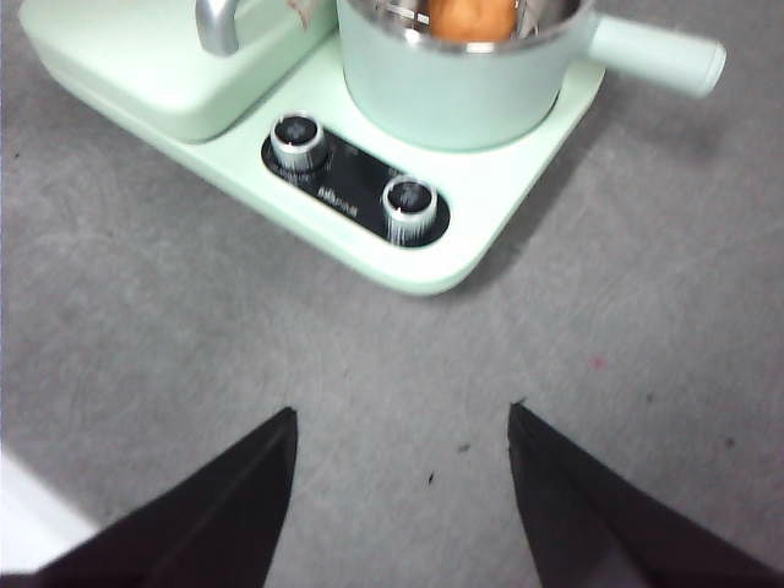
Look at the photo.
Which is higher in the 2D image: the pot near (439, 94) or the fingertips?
The pot near (439, 94) is higher in the 2D image.
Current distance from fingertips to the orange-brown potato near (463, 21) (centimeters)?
28 centimeters from the fingertips.
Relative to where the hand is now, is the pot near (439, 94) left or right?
Right.
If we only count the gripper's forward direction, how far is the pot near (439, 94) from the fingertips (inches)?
9 inches from the fingertips.
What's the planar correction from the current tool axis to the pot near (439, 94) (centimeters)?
You'd move 2 centimeters to the right and 6 centimeters up.
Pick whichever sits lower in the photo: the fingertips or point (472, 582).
Point (472, 582) is lower in the photo.
